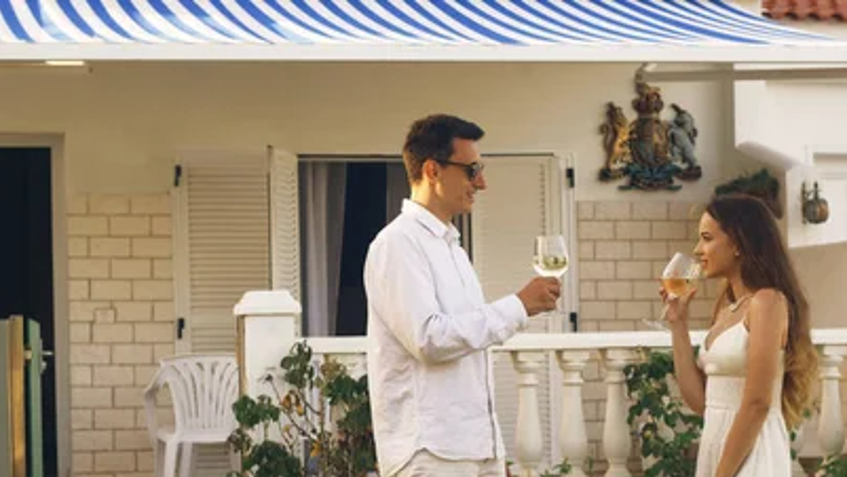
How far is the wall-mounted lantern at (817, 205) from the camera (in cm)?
1321.9
